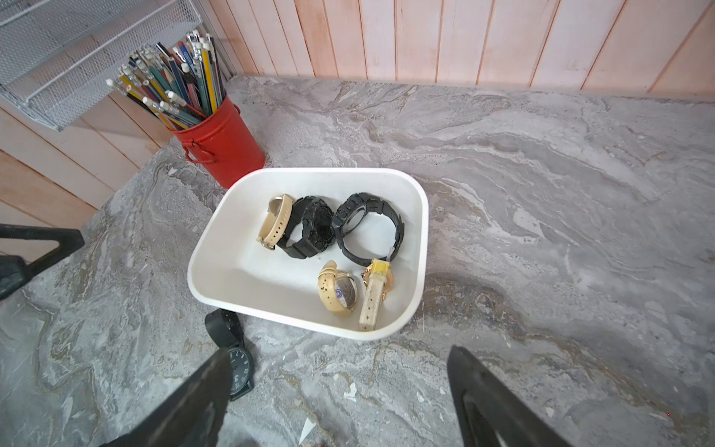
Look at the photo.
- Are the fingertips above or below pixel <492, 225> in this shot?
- below
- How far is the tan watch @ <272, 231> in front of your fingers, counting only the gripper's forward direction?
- about 20.1 cm
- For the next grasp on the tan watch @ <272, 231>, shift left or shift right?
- left
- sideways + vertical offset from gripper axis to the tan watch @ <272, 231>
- left by 8.8 cm, then down by 5.8 cm
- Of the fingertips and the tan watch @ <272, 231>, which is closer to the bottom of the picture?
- the fingertips
